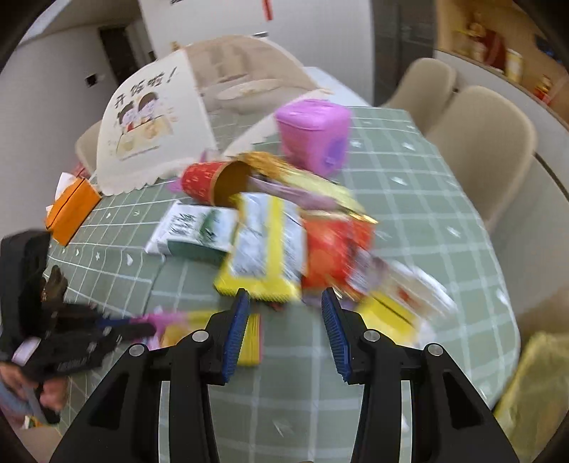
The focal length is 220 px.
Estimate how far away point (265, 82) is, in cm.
48.6
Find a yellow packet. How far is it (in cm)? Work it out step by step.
Pixel: (265, 263)
Endpoints: (234, 242), (305, 253)
Span in the image = sqrt((305 - 234)^2 + (253 - 242)^2) = 72 px
Actual span: about 6.4 cm
Depth = focal length * actual span / span in the image = 220 * 6.4 / 72 = 19.6 cm
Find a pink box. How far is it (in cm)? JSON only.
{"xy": [313, 127], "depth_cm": 21.9}
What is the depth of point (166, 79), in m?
0.296
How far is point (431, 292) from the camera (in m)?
0.113
